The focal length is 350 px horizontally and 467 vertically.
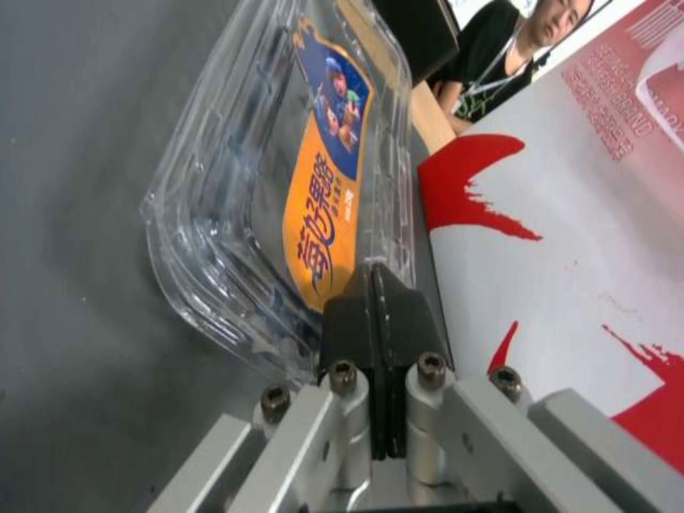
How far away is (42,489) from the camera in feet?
0.230

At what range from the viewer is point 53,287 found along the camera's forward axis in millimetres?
81

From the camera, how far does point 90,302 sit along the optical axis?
0.086 m

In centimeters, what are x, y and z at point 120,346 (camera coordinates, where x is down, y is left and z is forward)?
(1.6, 5.6, 8.9)

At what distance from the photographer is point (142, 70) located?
12.3 cm

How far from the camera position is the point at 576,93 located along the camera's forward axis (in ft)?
0.868

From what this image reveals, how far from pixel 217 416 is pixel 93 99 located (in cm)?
8.1

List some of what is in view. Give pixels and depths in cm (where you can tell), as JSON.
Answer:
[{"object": "takeout bag", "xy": [570, 235], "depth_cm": 22.7}, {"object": "takeout container", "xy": [214, 271]}]

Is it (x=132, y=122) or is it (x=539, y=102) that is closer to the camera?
(x=132, y=122)

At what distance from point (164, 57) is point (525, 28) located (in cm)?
187.0

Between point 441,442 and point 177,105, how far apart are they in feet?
0.417

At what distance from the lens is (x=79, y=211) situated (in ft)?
0.299

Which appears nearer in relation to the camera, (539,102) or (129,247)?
(129,247)

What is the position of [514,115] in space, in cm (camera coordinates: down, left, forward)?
(-9.5, -15.2, 30.3)

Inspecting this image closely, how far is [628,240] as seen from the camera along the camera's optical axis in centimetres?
20.3

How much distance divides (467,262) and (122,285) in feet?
0.815

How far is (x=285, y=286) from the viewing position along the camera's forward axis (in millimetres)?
140

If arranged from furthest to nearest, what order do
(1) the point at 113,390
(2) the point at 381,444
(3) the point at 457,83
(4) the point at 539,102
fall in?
(3) the point at 457,83, (4) the point at 539,102, (2) the point at 381,444, (1) the point at 113,390
